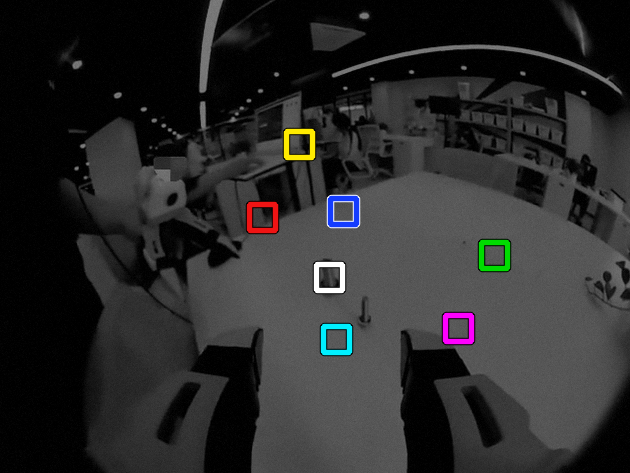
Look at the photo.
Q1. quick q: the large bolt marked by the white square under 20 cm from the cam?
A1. No.

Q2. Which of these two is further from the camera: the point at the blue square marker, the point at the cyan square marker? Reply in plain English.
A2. The point at the blue square marker is the farther one.

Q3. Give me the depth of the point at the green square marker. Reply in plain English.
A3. Estimated at 36.0 cm.

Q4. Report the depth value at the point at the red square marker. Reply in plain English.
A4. 216.7 cm, roughly.

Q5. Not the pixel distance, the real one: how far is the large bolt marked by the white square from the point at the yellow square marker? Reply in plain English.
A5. Just about 55.8 cm.

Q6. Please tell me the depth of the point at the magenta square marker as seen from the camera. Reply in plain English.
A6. Somewhere near 24.8 cm.

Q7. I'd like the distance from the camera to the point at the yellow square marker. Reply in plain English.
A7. It's about 70.8 cm away.

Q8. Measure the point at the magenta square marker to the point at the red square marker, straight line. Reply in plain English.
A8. About 213.4 cm, straight-line.

